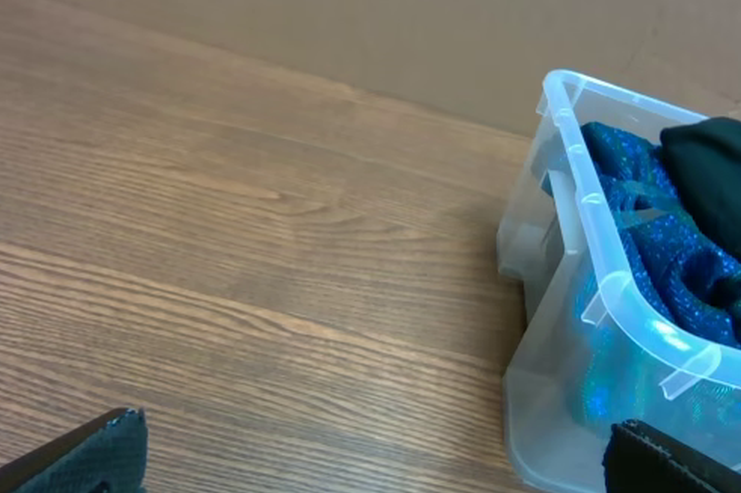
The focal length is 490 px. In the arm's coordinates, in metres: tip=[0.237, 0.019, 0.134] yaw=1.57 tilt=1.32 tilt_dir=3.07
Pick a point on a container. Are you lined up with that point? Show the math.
Container: pixel (560, 371)
Spot straight below the gripper: below the image
Error right in the image ≈ 0.102 m
Error up in the image ≈ 0.084 m
Image right, in the arm's axes = (cos(yaw), sin(yaw)) = (cos(1.57), sin(1.57)) = (0.001, 1.000)
Image up, in the arm's axes = (-sin(yaw), cos(yaw)) = (-1.000, 0.001)
Move = error right × image right + error up × image up = 0.102 × (0.001, 1.000) + 0.084 × (-1.000, 0.001) = (-0.084, 0.102) m
New position = tip + move = (0.237, 0.019) + (-0.084, 0.102) = (0.153, 0.121) m
Length of the move = √((-0.084)² + 0.102²) = 0.132 m
Lined up (within 0.02 m)? 0.132 ≥ 0.02, so no
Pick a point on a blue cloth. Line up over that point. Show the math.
Blue cloth: pixel (666, 249)
Spot straight below the gripper: below the image
Error right in the image ≈ 0.142 m
Error up in the image ≈ 0.125 m
Image right, in the arm's axes = (cos(yaw), sin(yaw)) = (cos(1.57), sin(1.57)) = (0.001, 1.000)
Image up, in the arm's axes = (-sin(yaw), cos(yaw)) = (-1.000, 0.001)
Move = error right × image right + error up × image up = 0.142 × (0.001, 1.000) + 0.125 × (-1.000, 0.001) = (-0.125, 0.142) m
New position = tip + move = (0.237, 0.019) + (-0.125, 0.142) = (0.112, 0.161) m
Length of the move = √((-0.125)² + 0.142²) = 0.189 m
Lined up already (within 0.02 m)? 0.189 ≥ 0.02, so no
